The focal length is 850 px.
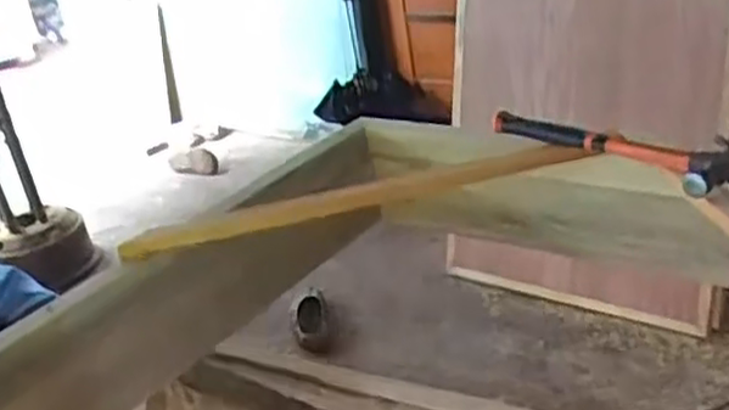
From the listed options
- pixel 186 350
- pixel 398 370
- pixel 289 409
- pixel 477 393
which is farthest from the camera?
pixel 398 370

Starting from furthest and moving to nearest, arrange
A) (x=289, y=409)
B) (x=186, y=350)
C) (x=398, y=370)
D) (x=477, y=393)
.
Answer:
(x=398, y=370) → (x=477, y=393) → (x=186, y=350) → (x=289, y=409)

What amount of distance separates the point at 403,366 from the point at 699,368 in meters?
0.849

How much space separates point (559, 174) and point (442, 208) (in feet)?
0.616

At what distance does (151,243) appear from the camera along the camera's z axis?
1038 millimetres

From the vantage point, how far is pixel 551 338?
2.331 m

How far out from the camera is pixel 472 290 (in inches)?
113.24

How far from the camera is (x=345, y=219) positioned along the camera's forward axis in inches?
43.31

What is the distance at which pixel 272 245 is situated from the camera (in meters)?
1.118

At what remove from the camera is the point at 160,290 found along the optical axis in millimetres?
1122

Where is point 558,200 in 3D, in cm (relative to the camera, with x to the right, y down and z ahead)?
(26.5, -0.7, 115.7)

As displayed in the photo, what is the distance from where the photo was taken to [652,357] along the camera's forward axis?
2.209 m

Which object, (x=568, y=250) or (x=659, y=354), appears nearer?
(x=568, y=250)

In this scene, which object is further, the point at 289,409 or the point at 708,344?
the point at 708,344

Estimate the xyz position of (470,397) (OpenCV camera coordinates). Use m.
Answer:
(0.271, 0.493, 2.172)

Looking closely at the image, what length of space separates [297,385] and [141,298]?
1.297 meters

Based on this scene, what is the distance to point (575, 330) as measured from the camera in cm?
233.3

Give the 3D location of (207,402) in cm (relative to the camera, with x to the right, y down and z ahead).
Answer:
(-18.7, 23.5, 101.9)

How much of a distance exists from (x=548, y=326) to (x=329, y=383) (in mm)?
643

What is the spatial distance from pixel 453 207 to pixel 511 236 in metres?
0.107

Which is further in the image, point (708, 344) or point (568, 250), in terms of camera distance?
point (708, 344)

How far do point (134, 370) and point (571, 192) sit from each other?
0.680 meters

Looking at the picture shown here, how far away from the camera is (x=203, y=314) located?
3.968 ft
